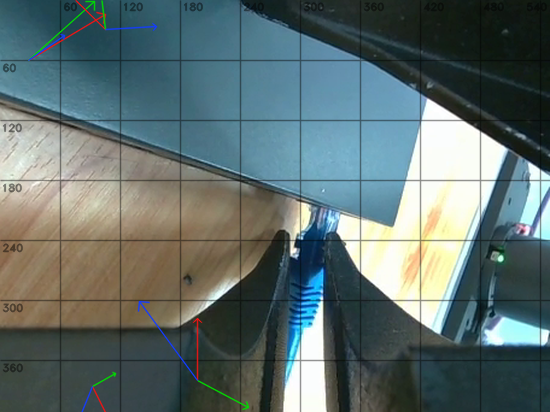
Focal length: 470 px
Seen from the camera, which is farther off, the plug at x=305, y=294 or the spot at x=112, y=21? I think the plug at x=305, y=294.
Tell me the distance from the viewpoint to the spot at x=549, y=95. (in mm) It's roughly 63 millimeters from the lens.
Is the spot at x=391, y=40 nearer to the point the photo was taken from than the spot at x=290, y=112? yes
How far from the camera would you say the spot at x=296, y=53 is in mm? That's 106 millimeters.
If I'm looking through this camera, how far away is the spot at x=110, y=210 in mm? The depth is 108 millimeters.
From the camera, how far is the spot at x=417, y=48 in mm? Approximately 71 millimeters.
